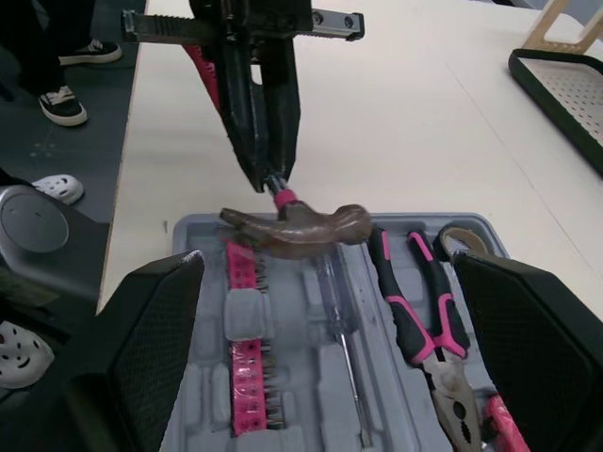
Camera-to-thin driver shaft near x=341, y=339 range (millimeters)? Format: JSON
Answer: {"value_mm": 222}
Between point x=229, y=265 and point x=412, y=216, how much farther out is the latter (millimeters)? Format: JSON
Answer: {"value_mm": 54}
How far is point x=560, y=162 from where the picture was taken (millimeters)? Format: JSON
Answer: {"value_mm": 416}
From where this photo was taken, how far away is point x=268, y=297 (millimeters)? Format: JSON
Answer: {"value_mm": 225}
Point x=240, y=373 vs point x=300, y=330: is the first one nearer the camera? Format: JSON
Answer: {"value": true}
